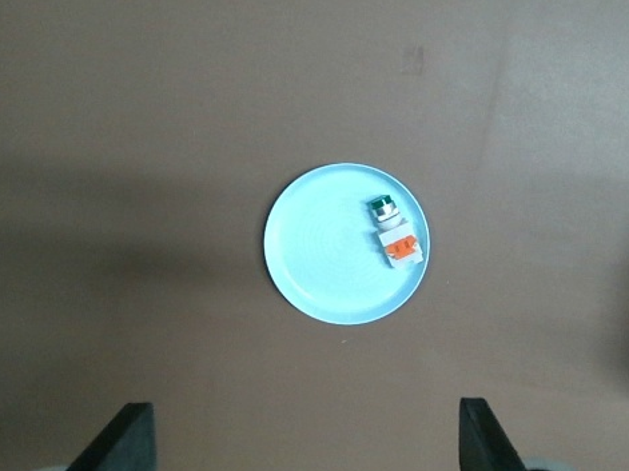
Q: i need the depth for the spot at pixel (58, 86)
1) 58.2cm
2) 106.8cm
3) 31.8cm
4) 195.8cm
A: 1) 58.2cm
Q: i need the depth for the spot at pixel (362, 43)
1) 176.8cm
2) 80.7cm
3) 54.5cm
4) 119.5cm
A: 3) 54.5cm
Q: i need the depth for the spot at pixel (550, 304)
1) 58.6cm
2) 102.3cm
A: 1) 58.6cm
